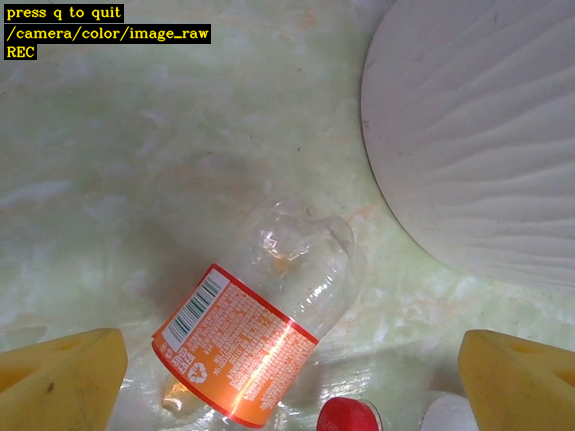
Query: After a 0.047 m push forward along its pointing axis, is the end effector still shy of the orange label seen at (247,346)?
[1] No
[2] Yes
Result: 1
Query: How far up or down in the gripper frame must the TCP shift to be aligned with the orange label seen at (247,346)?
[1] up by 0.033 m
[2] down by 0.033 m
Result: 2
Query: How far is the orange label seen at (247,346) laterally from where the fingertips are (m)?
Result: left by 0.016 m
